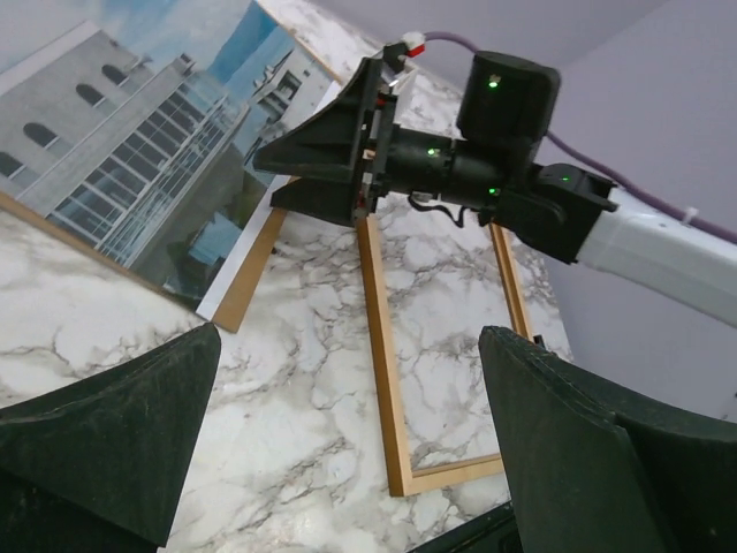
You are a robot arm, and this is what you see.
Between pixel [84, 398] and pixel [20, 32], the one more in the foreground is pixel [84, 398].
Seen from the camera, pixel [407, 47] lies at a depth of 41 cm.
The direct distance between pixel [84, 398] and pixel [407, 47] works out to 41 cm.
